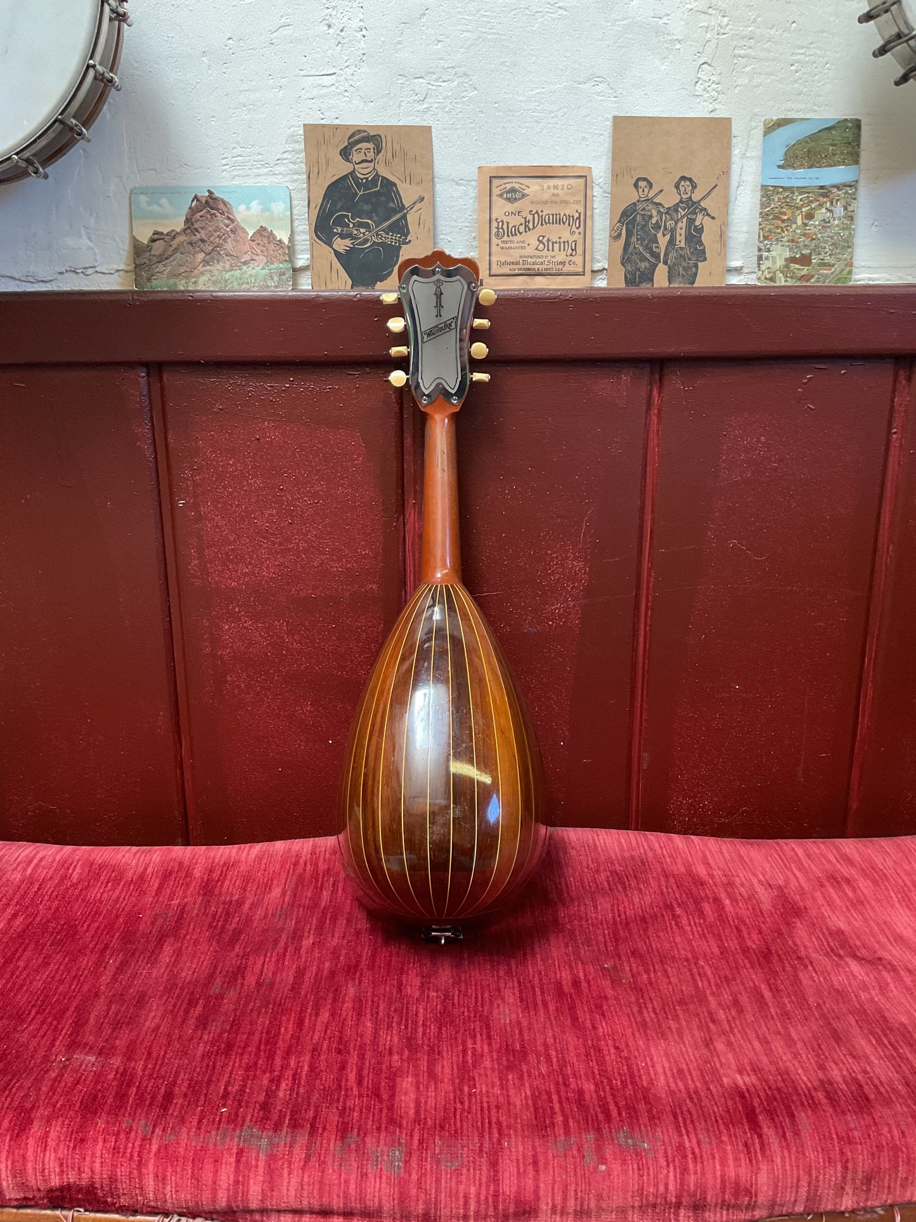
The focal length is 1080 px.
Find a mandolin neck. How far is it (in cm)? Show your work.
Position in the image: (440, 502)
Opposite edges: (440, 400), (440, 583)
Size in the image = 583 - 400 = 183 px
True size ≈ 15.5 cm
Depth = focal length × true size / size in the image = 1080 × 15.5 / 183 = 91.5 cm
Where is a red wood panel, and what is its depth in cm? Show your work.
Position in the image: (760, 591)
Opposite edges: (734, 834), (785, 364)
Size in the image = √((785 - 734)² + (834 - 364)²) = 473 px
True size ≈ 45.1 cm
Depth = focal length × true size / size in the image = 1080 × 45.1 / 473 = 103.0 cm
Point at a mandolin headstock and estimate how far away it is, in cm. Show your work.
Position in the image: (438, 329)
Opposite edges: (437, 413), (440, 250)
Size in the image = √((440 - 437)² + (413 - 250)²) = 163 px
True size ≈ 13.5 cm
Depth = focal length × true size / size in the image = 1080 × 13.5 / 163 = 89.4 cm
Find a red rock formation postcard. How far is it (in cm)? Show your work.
Position in the image: (212, 237)
Opposite edges: (133, 234), (288, 240)
Size in the image = √((288 - 133)² + (240 - 234)²) = 155 px
True size ≈ 13.9 cm
Depth = focal length × true size / size in the image = 1080 × 13.9 / 155 = 96.9 cm
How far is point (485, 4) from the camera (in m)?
0.945
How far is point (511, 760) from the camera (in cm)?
82.6
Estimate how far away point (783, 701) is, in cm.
105.4
